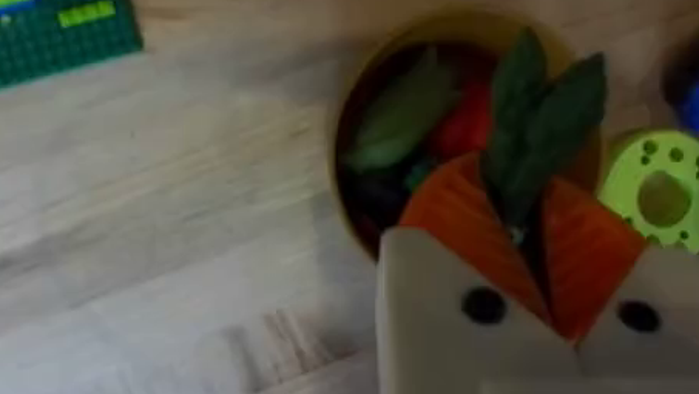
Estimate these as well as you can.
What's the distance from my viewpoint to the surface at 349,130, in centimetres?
29.4

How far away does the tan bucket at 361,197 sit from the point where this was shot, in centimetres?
29.7

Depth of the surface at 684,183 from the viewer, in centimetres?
36.9

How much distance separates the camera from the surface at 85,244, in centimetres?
35.6

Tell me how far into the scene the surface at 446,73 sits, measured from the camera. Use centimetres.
31.9

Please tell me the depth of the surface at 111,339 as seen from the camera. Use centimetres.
35.8

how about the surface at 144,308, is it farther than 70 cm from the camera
nope

